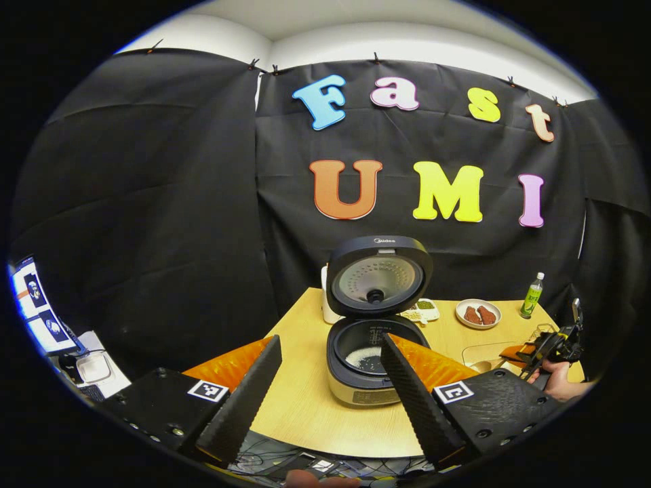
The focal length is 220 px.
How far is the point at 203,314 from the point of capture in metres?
0.758

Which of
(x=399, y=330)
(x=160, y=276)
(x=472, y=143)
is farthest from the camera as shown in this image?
(x=472, y=143)

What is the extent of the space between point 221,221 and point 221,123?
1.631 ft

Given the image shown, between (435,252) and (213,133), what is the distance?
112.0 centimetres

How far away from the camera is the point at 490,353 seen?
1.344ft

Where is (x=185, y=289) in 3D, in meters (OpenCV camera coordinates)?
(-0.545, 0.193, 0.693)

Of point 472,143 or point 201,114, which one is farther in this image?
point 472,143

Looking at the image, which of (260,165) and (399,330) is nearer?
(399,330)

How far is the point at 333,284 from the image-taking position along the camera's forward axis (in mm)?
431

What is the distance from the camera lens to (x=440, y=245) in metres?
0.855

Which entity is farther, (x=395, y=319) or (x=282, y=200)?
(x=282, y=200)

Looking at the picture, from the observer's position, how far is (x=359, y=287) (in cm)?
45.6

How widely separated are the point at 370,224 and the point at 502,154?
0.759 meters

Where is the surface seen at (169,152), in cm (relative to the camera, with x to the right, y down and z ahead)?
(-57.6, -37.8, 56.3)

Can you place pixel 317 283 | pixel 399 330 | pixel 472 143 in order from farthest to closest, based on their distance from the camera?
1. pixel 317 283
2. pixel 472 143
3. pixel 399 330

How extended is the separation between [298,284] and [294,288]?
0.113 feet

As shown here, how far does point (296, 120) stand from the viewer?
0.874 metres

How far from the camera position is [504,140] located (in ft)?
2.063

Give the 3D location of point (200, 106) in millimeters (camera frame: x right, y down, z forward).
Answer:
(-532, -645, 600)

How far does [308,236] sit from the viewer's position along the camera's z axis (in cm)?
98.5

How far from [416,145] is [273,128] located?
669 mm

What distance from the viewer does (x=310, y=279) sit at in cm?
106.6

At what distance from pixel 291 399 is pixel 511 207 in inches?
45.77
